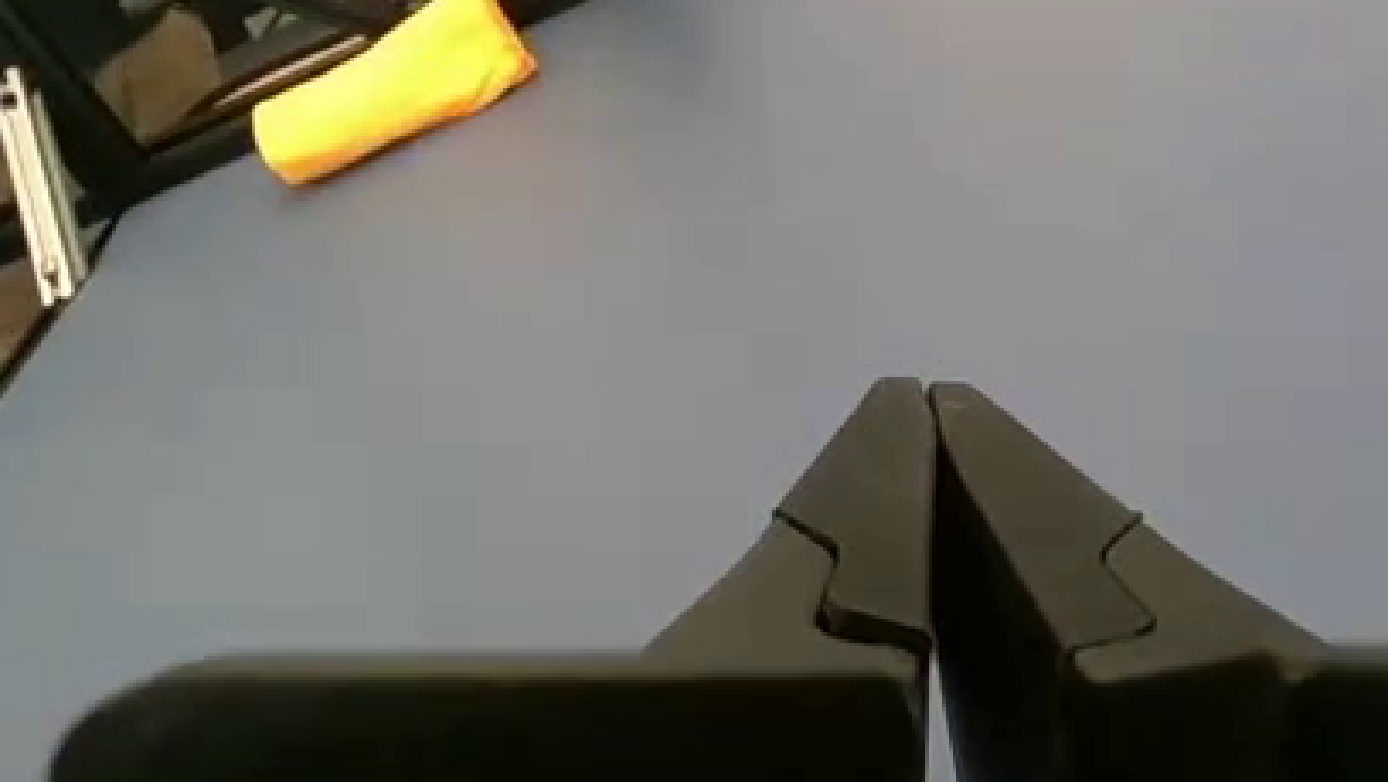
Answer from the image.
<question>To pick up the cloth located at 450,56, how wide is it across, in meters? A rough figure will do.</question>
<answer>It measures about 0.06 m.</answer>
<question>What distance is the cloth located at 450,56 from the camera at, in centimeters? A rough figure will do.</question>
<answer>63 cm or so.</answer>
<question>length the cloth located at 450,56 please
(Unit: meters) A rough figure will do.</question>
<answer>It measures roughly 0.16 m.</answer>
